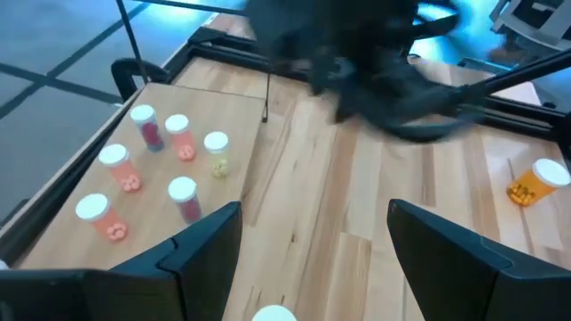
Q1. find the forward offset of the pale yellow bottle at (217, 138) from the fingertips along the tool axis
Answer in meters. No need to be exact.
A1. 0.22 m

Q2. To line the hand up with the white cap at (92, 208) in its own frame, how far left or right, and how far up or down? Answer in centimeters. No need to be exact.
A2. left by 19 cm, down by 7 cm

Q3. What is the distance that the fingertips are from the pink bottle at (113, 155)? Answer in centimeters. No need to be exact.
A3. 28 cm

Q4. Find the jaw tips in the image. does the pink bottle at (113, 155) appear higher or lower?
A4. higher

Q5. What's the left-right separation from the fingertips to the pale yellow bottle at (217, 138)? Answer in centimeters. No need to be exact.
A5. left by 9 cm

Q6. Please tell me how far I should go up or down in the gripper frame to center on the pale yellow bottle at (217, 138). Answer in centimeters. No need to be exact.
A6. down by 3 cm

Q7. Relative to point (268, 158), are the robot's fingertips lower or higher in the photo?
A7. lower

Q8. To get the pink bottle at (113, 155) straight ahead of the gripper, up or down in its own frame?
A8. down

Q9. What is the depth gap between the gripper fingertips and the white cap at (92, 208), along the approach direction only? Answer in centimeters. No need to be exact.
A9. 14 cm

